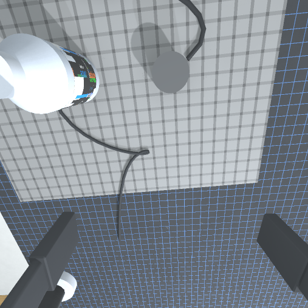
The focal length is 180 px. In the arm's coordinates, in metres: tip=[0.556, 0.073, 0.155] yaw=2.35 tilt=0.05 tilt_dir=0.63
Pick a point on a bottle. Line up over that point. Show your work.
Bottle: at (37, 75)
Where the gripper would land: (158, 133)
Offset right in the image ≈ -0.098 m
Offset up in the image ≈ 0.076 m
Image right, in the arm's axes = (cos(yaw), sin(yaw)) = (cos(2.35), sin(2.35)) = (-0.703, 0.711)
Image up, in the arm's axes = (-sin(yaw), cos(yaw)) = (-0.711, -0.703)
Move = offset right · image right + offset up · image up = -0.098 · (-0.703, 0.711) + 0.076 · (-0.711, -0.703) = (0.015, -0.123) m
New position = tip + move = (0.556, 0.073) + (0.015, -0.123) = (0.571, -0.050) m
Length of the move = √(0.015² + (-0.123)²) = 0.124 m
Lined up already (within 0.02 m)? 0.124 ≥ 0.02, so no
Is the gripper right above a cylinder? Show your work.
Cylinder: at (170, 72)
Where the gripper would land: (158, 133)
Offset right in the image ≈ 0.011 m
Offset up in the image ≈ 0.084 m
Image right, in the arm's axes = (cos(yaw), sin(yaw)) = (cos(2.35), sin(2.35)) = (-0.703, 0.711)
Image up, in the arm's axes = (-sin(yaw), cos(yaw)) = (-0.711, -0.703)
Move = offset right · image right + offset up · image up = 0.011 · (-0.703, 0.711) + 0.084 · (-0.711, -0.703) = (-0.067, -0.051) m
New position = tip + move = (0.556, 0.073) + (-0.067, -0.051) = (0.489, 0.022) m
Length of the move = √((-0.067)² + (-0.051)²) = 0.084 m
Lined up (within 0.02 m)? 0.084 ≥ 0.02, so no
